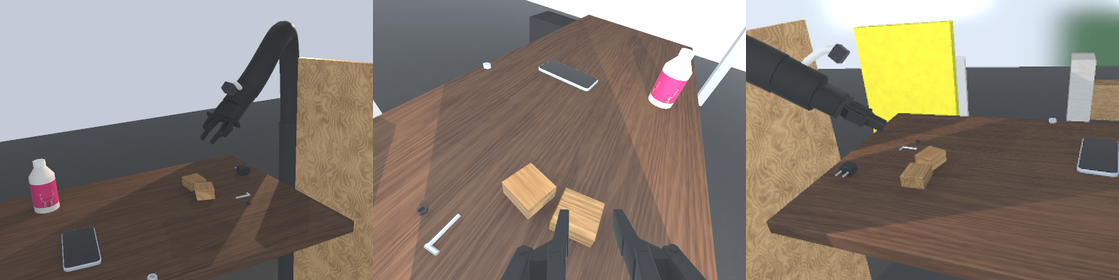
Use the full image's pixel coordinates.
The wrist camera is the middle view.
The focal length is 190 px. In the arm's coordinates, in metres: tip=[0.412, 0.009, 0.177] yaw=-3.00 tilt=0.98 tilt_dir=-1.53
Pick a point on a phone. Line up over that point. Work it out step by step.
Phone: at (569, 75)
Going straight down, the gripper lands at: (566, 263)
Error right in the image ~ -0.006 m
Error up in the image ~ 0.415 m
Image right, in the arm's axes = (cos(yaw), sin(yaw)) = (cos(-3.00), sin(-3.00)) = (-0.990, -0.141)
Image up, in the arm's axes = (-sin(yaw), cos(yaw)) = (0.141, -0.990)
Move = error right * image right + error up * image up = -0.006 * (-0.990, -0.141) + 0.415 * (0.141, -0.990) = (0.064, -0.410) m
Goal = tip + move = (0.412, 0.009) + (0.064, -0.410) = (0.476, -0.401) m
Distance to move = sqrt(0.064**2 + (-0.410)**2) = 0.415 m
Lined up to begin with (within 0.02 m)? 0.415 >= 0.02, so no
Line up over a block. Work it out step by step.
Block: at (580, 216)
Going straight down, the gripper lands at: (566, 263)
Error right in the image ~ 0.011 m
Error up in the image ~ 0.042 m
Image right, in the arm's axes = (cos(yaw), sin(yaw)) = (cos(-3.00), sin(-3.00)) = (-0.990, -0.141)
Image up, in the arm's axes = (-sin(yaw), cos(yaw)) = (0.141, -0.990)
Move = error right * image right + error up * image up = 0.011 * (-0.990, -0.141) + 0.042 * (0.141, -0.990) = (-0.005, -0.043) m
Goal = tip + move = (0.412, 0.009) + (-0.005, -0.043) = (0.407, -0.034) m
Distance to move = sqrt((-0.005)**2 + (-0.043)**2) = 0.043 m
Lined up to begin with (within 0.02 m)? 0.043 >= 0.02, so no
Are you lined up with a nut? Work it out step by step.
Nut: at (420, 209)
Going straight down, the gripper lands at: (566, 263)
Error right in the image ~ -0.174 m
Error up in the image ~ 0.050 m
Image right, in the arm's axes = (cos(yaw), sin(yaw)) = (cos(-3.00), sin(-3.00)) = (-0.990, -0.141)
Image up, in the arm's axes = (-sin(yaw), cos(yaw)) = (0.141, -0.990)
Move = error right * image right + error up * image up = -0.174 * (-0.990, -0.141) + 0.050 * (0.141, -0.990) = (0.179, -0.025) m
Goal = tip + move = (0.412, 0.009) + (0.179, -0.025) = (0.591, -0.016) m
Distance to move = sqrt(0.179**2 + (-0.025)**2) = 0.181 m
Lined up (within 0.02 m)? 0.181 >= 0.02, so no
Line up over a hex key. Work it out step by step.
Hex key: at (429, 244)
Going straight down, the gripper lands at: (566, 263)
Error right in the image ~ -0.146 m
Error up in the image ~ 0.013 m
Image right, in the arm's axes = (cos(yaw), sin(yaw)) = (cos(-3.00), sin(-3.00)) = (-0.990, -0.141)
Image up, in the arm's axes = (-sin(yaw), cos(yaw)) = (0.141, -0.990)
Move = error right * image right + error up * image up = -0.146 * (-0.990, -0.141) + 0.013 * (0.141, -0.990) = (0.146, 0.008) m
Goal = tip + move = (0.412, 0.009) + (0.146, 0.008) = (0.558, 0.017) m
Distance to move = sqrt(0.146**2 + 0.008**2) = 0.146 m
Lined up to begin with (within 0.02 m)? 0.146 >= 0.02, so no
